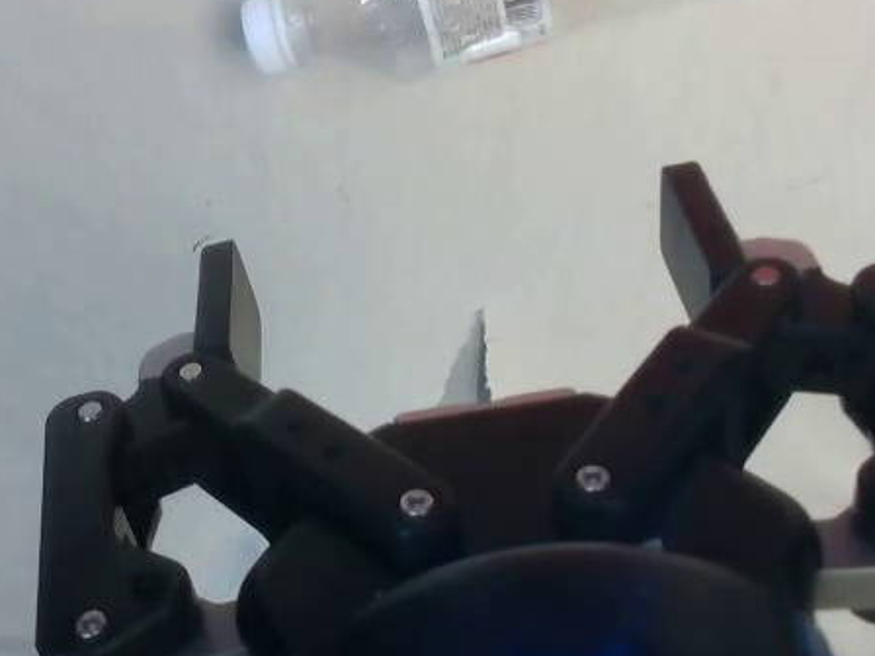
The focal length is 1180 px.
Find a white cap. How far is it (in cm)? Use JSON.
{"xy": [274, 41], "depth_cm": 48.6}
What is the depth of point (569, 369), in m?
0.664
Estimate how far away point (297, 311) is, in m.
0.637
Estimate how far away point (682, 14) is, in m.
0.523
